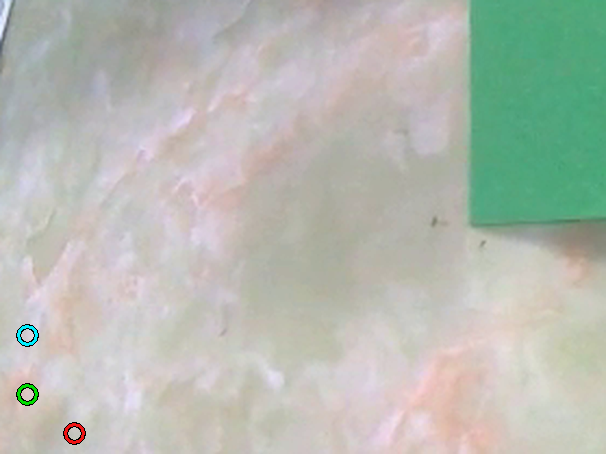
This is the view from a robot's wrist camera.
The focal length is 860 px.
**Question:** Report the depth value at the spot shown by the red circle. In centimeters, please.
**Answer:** 34.6 centimetres.

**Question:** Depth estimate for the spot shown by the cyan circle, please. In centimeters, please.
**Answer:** 39.5 centimetres.

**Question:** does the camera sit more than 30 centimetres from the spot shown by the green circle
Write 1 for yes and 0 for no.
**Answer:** 1

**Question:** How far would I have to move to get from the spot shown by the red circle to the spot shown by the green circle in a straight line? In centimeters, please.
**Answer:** 5.0 centimetres.

